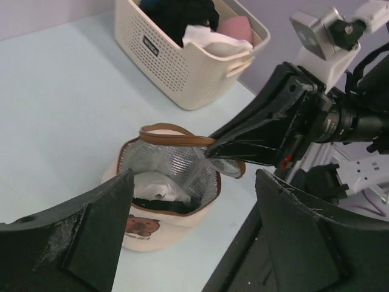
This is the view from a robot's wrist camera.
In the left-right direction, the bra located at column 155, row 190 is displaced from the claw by 59 millimetres to the left.
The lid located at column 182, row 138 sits 112 millimetres from the gripper's fingertips.
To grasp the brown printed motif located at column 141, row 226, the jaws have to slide left.
